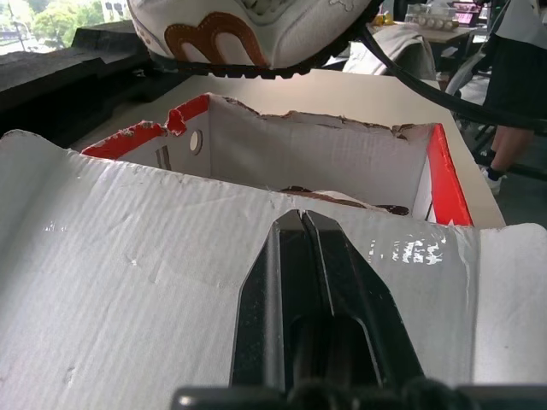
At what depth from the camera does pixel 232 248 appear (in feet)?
0.390

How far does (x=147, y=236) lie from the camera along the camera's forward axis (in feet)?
0.411

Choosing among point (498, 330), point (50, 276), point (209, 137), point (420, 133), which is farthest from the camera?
point (209, 137)

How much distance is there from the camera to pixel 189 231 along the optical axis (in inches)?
4.89

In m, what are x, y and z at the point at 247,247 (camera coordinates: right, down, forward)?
(-0.009, 0.014, 0.119)

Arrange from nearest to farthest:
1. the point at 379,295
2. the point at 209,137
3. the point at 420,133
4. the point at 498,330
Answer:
the point at 379,295
the point at 498,330
the point at 420,133
the point at 209,137

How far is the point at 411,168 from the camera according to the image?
23.7 cm

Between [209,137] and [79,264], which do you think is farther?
[209,137]

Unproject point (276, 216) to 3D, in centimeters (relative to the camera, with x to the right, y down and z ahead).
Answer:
(0.1, 0.4, 12.3)

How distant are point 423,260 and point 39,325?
0.132 meters

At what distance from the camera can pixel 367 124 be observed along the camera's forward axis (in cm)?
23.4

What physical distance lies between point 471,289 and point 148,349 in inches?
4.06

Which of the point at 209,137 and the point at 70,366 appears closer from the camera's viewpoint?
the point at 70,366

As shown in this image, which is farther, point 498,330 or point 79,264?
point 79,264

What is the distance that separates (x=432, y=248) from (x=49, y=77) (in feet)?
1.052

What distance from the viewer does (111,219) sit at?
0.432 ft

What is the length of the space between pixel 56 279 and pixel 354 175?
196mm

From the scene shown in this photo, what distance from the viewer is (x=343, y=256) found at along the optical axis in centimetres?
7.1

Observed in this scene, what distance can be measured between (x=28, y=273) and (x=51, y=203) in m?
0.031

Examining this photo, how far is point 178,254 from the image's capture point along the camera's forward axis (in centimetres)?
12.0

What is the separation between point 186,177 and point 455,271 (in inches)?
4.08

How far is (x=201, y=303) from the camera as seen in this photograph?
0.110 metres

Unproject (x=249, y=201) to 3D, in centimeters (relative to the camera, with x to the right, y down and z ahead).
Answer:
(-0.9, -0.2, 12.8)
